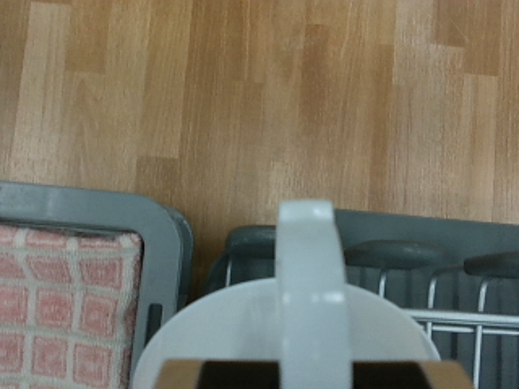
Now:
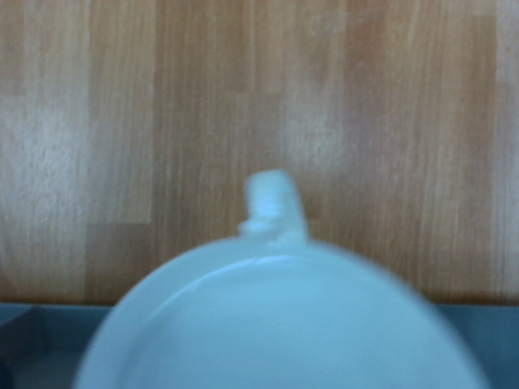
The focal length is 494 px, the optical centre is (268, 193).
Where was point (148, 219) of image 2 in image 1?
[176, 156]
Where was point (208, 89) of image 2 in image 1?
[218, 78]
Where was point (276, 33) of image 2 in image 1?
[261, 47]
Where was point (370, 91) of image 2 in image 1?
[317, 85]
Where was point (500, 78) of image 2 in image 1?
[394, 83]
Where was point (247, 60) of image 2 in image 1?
[243, 62]
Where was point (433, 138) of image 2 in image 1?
[354, 116]
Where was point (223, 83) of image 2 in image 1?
[227, 75]
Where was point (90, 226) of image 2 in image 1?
[140, 157]
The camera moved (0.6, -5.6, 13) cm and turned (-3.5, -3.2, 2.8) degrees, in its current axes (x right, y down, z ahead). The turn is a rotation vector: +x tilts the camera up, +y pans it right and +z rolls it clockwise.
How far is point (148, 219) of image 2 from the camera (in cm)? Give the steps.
Match in image 1: (176, 156)
Lens distortion: small
Without the rotation = (176, 156) rotated by (3.5, 3.2, -2.8) degrees = (201, 130)
Parallax in y = 130 - 219 = -89 px
Pixels from centre = 130 - 193 = -63 px
Depth = (focal length * move down - pixels from centre * move ahead) / parallax = (494 * (-5.6) - (-63) * 13) / (-89) = (-2766.4 - (-819)) / (-89) = -1947.4 / (-89) = 21.9 cm
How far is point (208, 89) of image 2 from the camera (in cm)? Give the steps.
Match in image 1: (218, 78)
Lens distortion: small
Without the rotation = (218, 78) rotated by (3.5, 3.2, -2.8) degrees = (239, 48)
Parallax in y = 48 - 89 = -41 px
Pixels from centre = 48 - 193 = -145 px
Depth = (focal length * move down - pixels from centre * move ahead) / parallax = (494 * (-5.6) - (-145) * 13) / (-41) = (-2766.4 - (-1885)) / (-41) = -881.4 / (-41) = 21.5 cm
